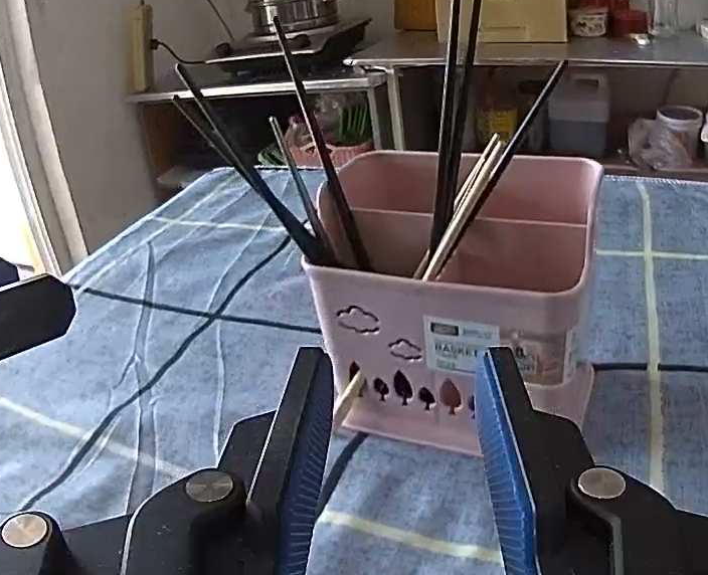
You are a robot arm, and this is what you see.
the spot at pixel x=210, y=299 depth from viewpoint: 515 millimeters.
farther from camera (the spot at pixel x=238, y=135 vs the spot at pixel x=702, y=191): The spot at pixel x=238, y=135.
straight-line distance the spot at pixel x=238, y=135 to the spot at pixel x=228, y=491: 1624 millimeters.
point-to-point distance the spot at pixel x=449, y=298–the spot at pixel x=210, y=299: 282 millimeters.
